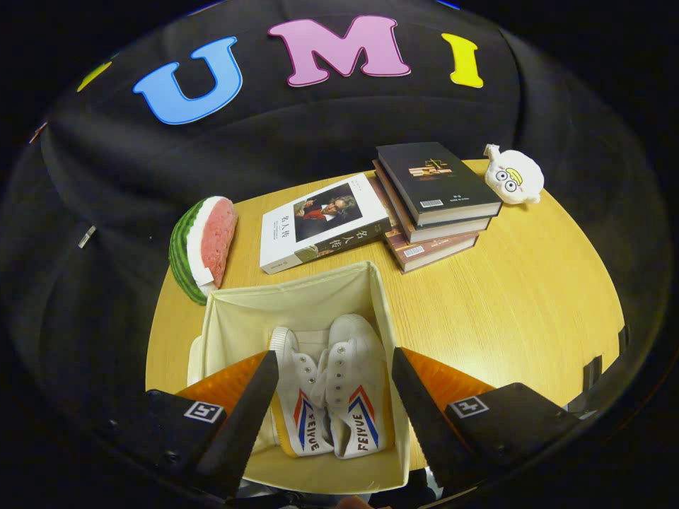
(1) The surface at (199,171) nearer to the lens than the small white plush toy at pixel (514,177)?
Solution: Nope.
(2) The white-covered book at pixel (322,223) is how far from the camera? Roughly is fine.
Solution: 44 centimeters, roughly.
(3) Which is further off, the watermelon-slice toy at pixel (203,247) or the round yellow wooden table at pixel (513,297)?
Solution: The watermelon-slice toy is further.
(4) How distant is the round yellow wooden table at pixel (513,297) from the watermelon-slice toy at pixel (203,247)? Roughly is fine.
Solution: roughly 60 centimeters
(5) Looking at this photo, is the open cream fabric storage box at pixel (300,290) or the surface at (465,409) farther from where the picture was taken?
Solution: I think the open cream fabric storage box at pixel (300,290).
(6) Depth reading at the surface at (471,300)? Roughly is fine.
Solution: About 35 centimeters from the camera.
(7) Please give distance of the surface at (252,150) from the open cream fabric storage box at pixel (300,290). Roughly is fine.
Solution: approx 57 centimeters
